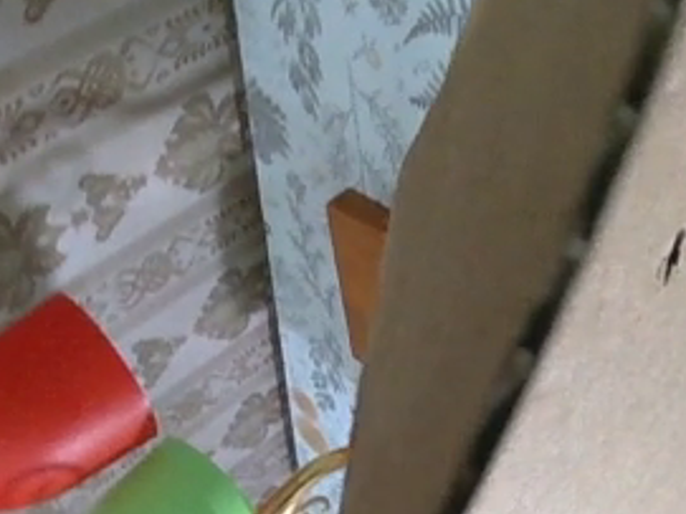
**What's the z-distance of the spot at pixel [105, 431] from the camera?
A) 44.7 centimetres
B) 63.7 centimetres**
A) 44.7 centimetres

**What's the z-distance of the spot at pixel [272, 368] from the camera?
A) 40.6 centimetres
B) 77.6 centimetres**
B) 77.6 centimetres

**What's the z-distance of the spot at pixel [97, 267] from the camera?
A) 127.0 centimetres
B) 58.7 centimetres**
B) 58.7 centimetres

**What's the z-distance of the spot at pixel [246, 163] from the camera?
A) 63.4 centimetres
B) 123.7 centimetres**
A) 63.4 centimetres

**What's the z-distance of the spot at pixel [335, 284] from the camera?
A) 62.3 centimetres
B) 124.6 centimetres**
A) 62.3 centimetres

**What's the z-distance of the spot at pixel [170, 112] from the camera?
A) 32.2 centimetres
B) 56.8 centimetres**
B) 56.8 centimetres

